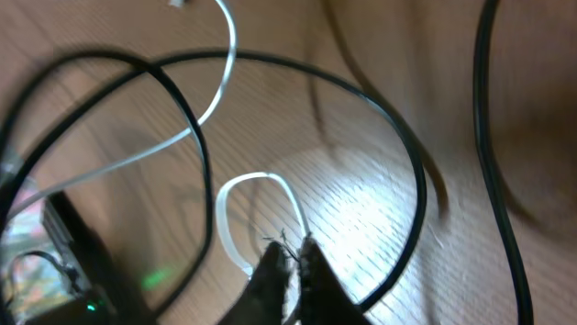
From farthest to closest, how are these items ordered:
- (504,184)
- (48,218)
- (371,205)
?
(48,218), (371,205), (504,184)

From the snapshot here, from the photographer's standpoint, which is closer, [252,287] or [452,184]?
[252,287]

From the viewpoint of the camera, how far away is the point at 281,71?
19.2 cm

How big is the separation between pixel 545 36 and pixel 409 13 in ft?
0.183

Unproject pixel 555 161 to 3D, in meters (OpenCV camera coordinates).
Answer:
(0.109, -0.001, 0.122)

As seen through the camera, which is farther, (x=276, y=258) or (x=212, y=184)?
(x=212, y=184)

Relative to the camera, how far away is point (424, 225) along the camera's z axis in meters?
0.153

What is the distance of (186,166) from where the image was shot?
25.8 cm

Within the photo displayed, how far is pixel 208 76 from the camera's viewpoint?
0.758 ft

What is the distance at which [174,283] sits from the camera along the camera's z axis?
0.951 feet

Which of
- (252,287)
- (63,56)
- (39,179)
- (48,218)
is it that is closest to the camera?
(252,287)

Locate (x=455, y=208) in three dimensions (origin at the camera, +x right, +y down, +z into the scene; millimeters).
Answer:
(81, 22, 144)

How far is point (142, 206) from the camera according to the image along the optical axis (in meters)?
0.308

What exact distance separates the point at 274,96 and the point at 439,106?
0.100 meters

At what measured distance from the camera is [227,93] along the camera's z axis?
22.1 centimetres

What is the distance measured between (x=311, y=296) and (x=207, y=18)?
22.2cm

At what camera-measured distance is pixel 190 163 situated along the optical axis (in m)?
0.255

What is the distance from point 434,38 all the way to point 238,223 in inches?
6.93

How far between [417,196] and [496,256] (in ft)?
0.139

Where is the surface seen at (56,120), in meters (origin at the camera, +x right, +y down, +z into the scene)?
(-0.332, -0.060, 0.418)

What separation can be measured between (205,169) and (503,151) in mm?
199

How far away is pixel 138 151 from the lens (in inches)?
11.85

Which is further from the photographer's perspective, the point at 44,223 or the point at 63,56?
the point at 44,223
